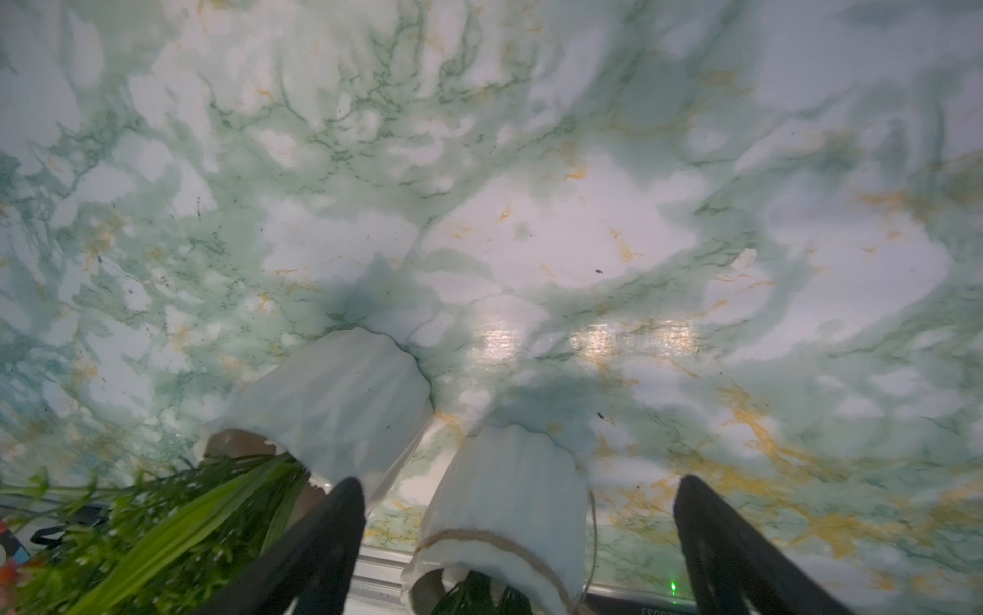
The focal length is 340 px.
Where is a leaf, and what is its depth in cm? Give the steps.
Position in the image: (186, 528)
Opposite edges: (165, 518), (188, 549)
Size in the image = √((188 − 165)² + (549 − 518)²) = 39 px
True size ≈ 1.4 cm
Distance from the camera = focal length × true size / size in the image = 340 × 1.4 / 39 = 12.2 cm
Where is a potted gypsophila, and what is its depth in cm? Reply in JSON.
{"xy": [503, 526], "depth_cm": 16.0}
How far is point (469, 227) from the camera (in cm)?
17.6
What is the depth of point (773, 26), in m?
0.125
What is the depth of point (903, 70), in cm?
12.2
